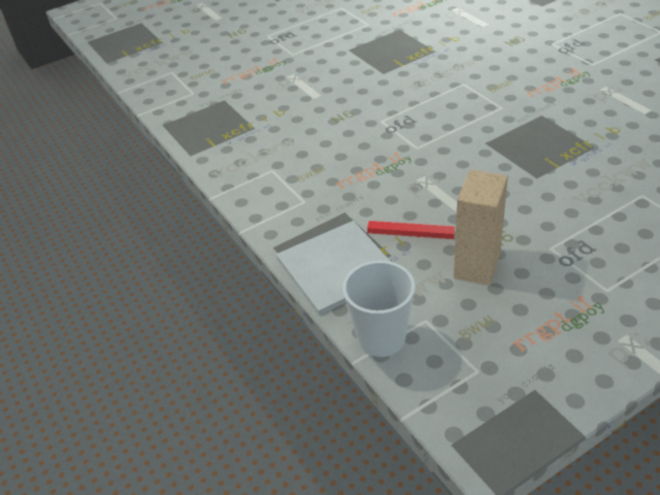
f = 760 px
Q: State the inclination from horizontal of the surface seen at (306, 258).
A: 0°
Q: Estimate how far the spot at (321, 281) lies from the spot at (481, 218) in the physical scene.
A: 18.6cm
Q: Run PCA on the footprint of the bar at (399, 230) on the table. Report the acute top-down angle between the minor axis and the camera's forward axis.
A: 11°
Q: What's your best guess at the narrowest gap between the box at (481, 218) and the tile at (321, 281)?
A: 5.7cm
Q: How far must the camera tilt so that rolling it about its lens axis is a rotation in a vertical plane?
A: 43°
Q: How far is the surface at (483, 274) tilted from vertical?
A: 0°
